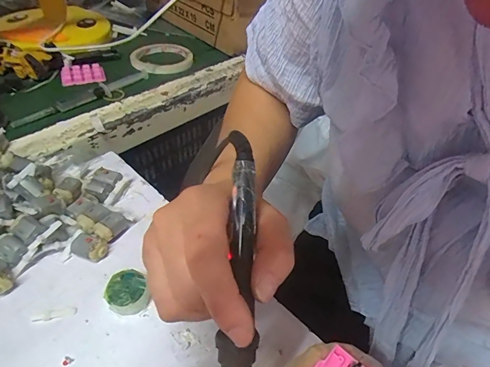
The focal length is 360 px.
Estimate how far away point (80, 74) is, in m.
0.528
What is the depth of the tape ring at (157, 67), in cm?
59.1
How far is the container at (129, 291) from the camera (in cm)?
28.7
